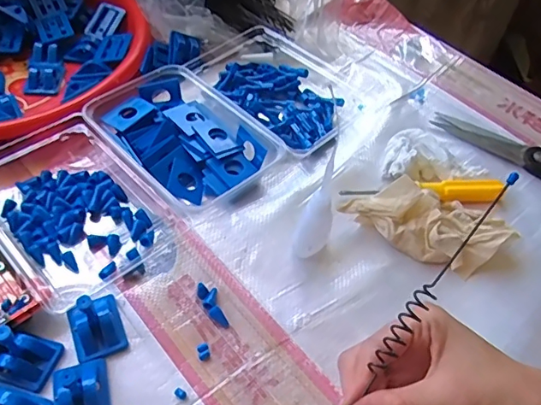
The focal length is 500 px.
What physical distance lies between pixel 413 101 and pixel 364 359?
0.342m

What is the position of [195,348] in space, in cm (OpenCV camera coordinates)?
(-5.3, 10.3, 34.8)

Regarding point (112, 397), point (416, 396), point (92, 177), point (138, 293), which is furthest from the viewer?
point (92, 177)

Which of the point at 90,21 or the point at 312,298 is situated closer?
the point at 312,298

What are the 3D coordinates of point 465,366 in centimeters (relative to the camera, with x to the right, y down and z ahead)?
(10.8, 9.1, 27.5)

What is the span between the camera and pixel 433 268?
0.399 m

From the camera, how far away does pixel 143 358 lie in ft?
1.130

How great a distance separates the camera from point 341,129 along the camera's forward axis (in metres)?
0.506

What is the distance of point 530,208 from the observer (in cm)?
44.7

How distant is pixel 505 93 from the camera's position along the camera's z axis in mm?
558

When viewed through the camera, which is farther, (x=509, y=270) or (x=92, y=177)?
(x=92, y=177)

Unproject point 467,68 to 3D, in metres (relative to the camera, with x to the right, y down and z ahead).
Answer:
(0.230, -0.156, 0.577)

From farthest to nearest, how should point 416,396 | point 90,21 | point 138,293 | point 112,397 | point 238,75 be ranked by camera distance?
1. point 90,21
2. point 238,75
3. point 138,293
4. point 112,397
5. point 416,396

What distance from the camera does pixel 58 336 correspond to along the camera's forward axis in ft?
1.152

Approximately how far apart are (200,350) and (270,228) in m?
0.122

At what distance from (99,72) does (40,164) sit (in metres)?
0.115

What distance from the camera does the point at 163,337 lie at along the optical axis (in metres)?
0.353

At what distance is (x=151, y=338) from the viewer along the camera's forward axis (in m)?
0.353

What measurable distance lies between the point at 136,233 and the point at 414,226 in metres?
0.228

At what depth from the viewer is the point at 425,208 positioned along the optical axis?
0.411 meters

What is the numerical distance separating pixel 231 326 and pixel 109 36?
37.5 cm

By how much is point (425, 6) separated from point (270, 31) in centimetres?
110.6

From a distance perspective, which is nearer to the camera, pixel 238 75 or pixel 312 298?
pixel 312 298
